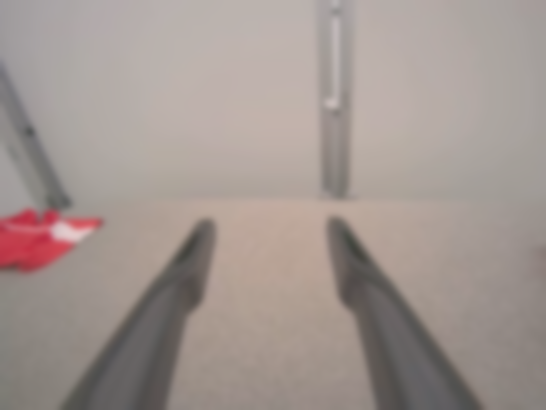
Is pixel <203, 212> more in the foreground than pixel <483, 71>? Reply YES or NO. YES.
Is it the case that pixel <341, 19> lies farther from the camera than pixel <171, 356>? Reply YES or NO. YES.
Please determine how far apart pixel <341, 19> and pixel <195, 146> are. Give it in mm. 491
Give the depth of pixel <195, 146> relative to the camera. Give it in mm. 816
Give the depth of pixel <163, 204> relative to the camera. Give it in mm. 549
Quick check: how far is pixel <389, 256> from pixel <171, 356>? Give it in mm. 318
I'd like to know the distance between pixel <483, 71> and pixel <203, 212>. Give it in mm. 639
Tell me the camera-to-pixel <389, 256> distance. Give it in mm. 339
